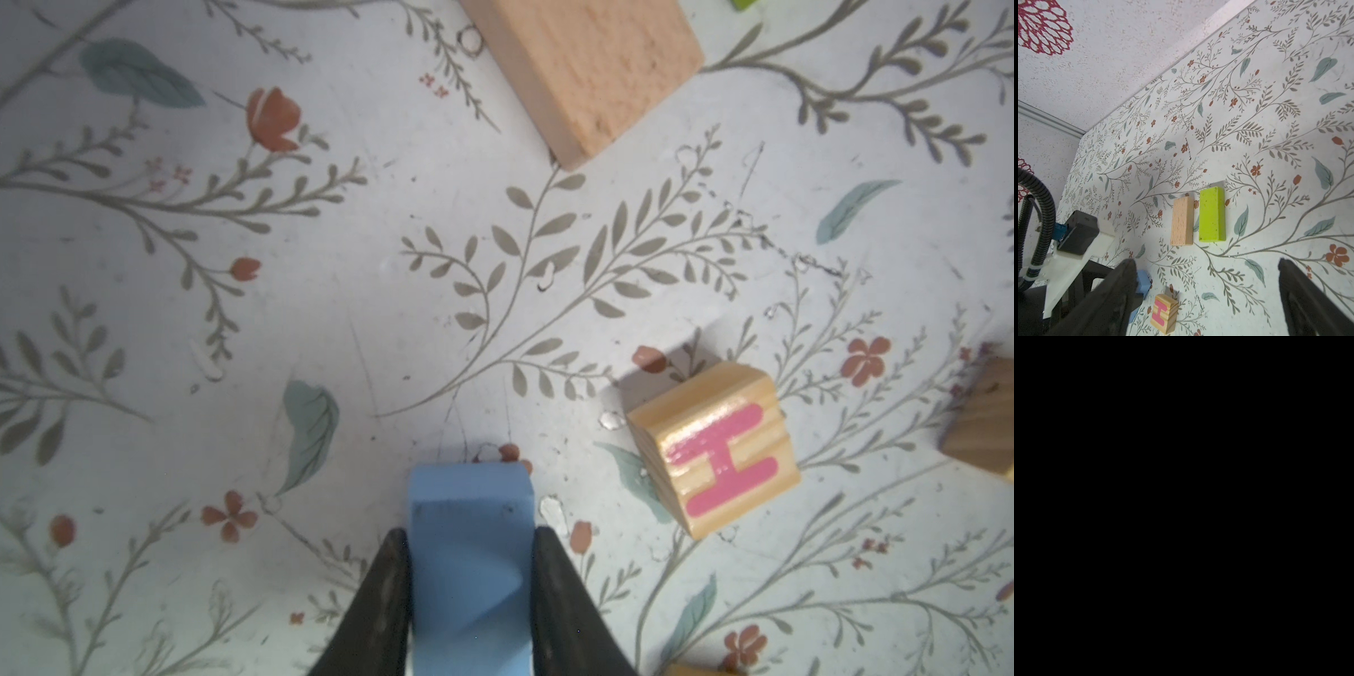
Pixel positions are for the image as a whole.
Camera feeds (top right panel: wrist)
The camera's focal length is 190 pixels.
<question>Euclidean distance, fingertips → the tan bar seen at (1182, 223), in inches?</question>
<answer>6.4 in, roughly.</answer>
